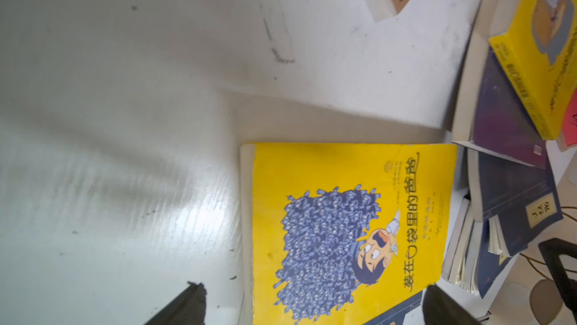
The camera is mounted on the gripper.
Determine the axial distance between the fingertips and the yellow label @ column 542, row 209. [centimetres] Answer in JSON.
=> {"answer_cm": 21.9}
With 27 cm more along my pointing direction, would I still be short of the book @ column 548, row 30? Answer in JSON.
=> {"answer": false}
What is the vertical displacement of the book @ column 548, row 30 from the gripper axis in the tool frame in centimetres? Answer in JSON. Use signs: + is down.
=> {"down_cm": -10.6}
Left or right: which way must the jaws travel to line up with the yellow label @ column 542, row 209? Answer in JSON.
=> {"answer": "right"}
Is the book @ column 548, row 30 left or right of the gripper, and by how much in centimetres? Answer in JSON. Use signs: + is right.
=> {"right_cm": 22.9}
